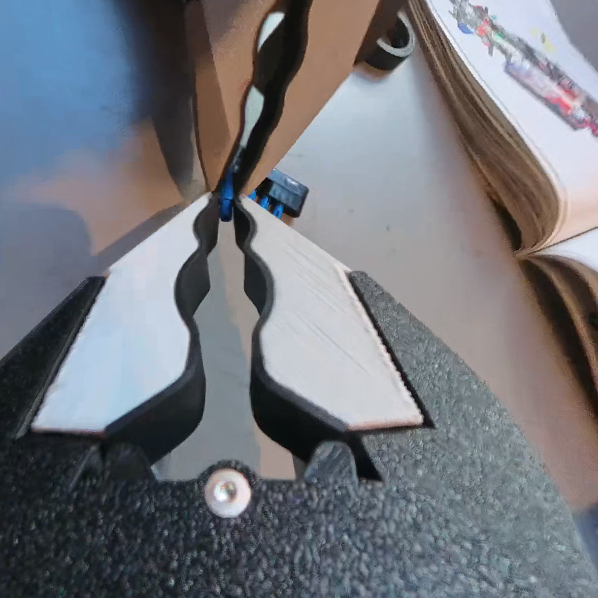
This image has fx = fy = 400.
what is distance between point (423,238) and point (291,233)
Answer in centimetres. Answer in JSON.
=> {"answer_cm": 15.7}
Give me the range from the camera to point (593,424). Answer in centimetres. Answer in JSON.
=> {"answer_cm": 29.3}
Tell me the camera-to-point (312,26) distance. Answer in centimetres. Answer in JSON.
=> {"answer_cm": 12.6}
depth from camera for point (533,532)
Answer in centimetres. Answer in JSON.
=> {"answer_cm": 6.3}
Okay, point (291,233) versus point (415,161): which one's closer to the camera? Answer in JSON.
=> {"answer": "point (291,233)"}
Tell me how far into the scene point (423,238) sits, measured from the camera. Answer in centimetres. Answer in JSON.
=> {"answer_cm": 25.0}
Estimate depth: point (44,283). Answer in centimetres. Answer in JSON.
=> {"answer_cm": 14.0}
